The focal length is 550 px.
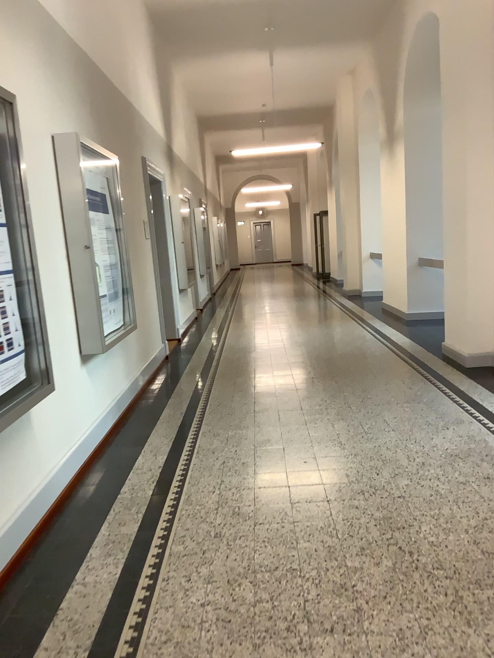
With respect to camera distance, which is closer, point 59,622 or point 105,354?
point 59,622

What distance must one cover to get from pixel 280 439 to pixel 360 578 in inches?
65.0

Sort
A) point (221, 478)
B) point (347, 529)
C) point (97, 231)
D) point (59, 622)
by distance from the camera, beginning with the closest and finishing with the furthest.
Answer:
point (59, 622) < point (347, 529) < point (221, 478) < point (97, 231)

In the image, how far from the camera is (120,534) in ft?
9.12

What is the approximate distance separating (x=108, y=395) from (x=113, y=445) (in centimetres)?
45

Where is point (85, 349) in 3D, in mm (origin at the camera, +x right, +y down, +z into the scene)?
(-1119, 155, 3768)

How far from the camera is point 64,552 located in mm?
2641

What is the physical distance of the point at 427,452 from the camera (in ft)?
11.5

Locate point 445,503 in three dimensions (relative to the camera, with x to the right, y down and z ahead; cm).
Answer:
(102, 92, 285)

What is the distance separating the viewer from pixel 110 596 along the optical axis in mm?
2293

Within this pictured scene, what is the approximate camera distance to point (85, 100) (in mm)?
4391

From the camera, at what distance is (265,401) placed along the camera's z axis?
480 centimetres

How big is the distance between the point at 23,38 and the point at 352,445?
3.22 meters

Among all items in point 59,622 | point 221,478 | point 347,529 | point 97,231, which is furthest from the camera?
point 97,231

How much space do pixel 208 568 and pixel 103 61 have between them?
172 inches

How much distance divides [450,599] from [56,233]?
2.91 m

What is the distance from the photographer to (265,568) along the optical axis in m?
2.41

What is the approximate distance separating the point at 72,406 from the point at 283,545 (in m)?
1.69

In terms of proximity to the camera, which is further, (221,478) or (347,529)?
(221,478)

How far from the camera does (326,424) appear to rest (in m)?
4.16

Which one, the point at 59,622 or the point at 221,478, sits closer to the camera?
the point at 59,622

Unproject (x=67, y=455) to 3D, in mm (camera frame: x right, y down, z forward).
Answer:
(-1105, 781, 3352)

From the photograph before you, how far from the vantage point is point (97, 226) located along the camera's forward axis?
4180 mm
